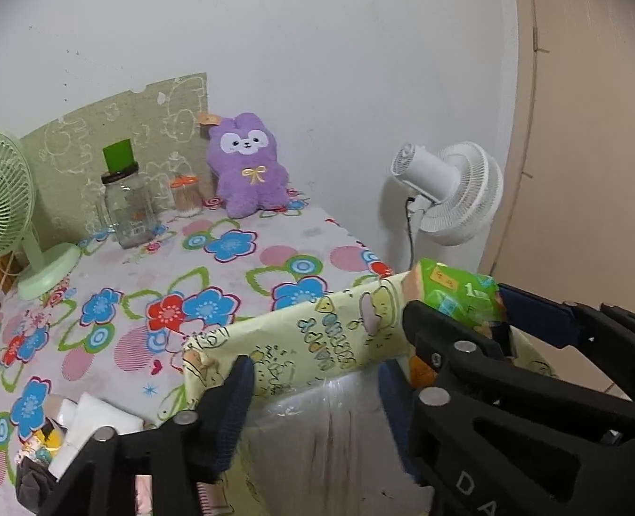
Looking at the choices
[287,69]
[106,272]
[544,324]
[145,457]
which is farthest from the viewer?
[287,69]

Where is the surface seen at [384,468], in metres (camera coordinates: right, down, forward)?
(0.048, 0.146, 0.161)

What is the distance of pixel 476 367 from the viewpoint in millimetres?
64

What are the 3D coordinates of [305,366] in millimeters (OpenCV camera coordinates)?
(-8, 75, 192)

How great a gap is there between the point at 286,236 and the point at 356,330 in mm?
275

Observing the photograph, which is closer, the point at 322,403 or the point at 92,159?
the point at 322,403

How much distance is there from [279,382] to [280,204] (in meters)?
0.389

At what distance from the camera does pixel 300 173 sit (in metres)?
0.683

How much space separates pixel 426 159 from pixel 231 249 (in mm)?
473

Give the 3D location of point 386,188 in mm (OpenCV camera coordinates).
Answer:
(199, -205, 817)

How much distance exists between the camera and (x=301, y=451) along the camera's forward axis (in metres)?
0.173

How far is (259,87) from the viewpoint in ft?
1.758

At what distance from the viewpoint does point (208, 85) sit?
0.488 m

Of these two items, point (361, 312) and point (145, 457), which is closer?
point (145, 457)

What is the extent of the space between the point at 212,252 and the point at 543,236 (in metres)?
1.089

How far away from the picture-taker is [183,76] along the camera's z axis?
45.3 centimetres

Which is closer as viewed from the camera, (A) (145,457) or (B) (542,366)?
(A) (145,457)

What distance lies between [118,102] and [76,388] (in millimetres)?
515

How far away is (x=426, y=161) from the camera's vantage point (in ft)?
2.001

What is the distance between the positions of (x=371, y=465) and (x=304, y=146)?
64.2 centimetres

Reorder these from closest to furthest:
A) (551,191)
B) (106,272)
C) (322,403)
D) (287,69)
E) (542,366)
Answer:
(542,366) < (322,403) < (106,272) < (287,69) < (551,191)

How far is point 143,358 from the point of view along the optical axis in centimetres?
25.1

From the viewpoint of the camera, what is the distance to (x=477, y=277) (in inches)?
5.15
